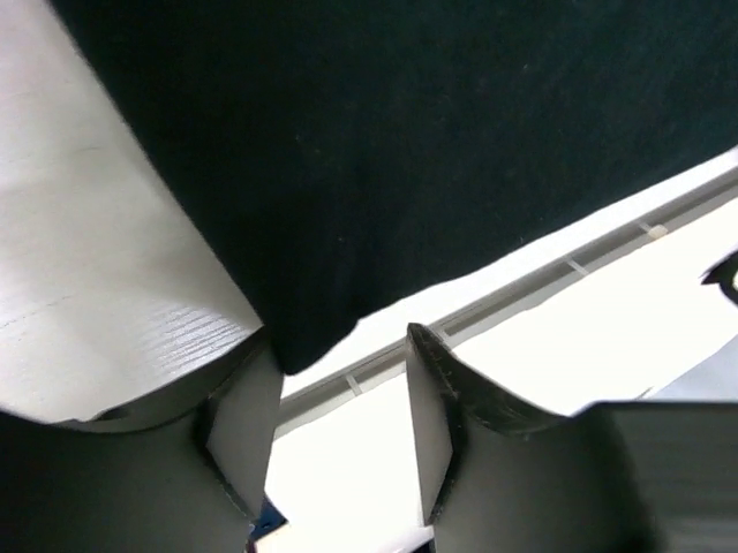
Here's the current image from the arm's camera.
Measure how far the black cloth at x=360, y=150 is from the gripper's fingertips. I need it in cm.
6.4 centimeters
